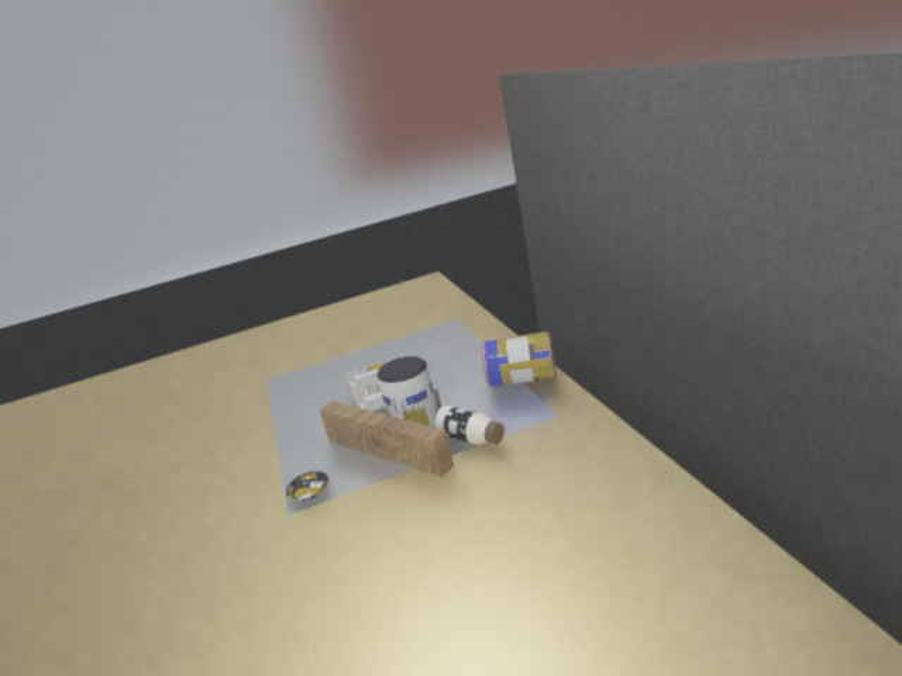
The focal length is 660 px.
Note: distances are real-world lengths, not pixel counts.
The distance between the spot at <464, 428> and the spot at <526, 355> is 17.3 centimetres.
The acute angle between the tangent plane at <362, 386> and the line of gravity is 90°.
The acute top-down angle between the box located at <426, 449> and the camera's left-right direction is 38°.
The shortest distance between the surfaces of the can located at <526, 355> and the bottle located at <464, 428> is 8.9 centimetres.
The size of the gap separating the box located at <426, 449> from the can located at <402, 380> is 1.1 centimetres.
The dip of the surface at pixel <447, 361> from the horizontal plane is 0°.
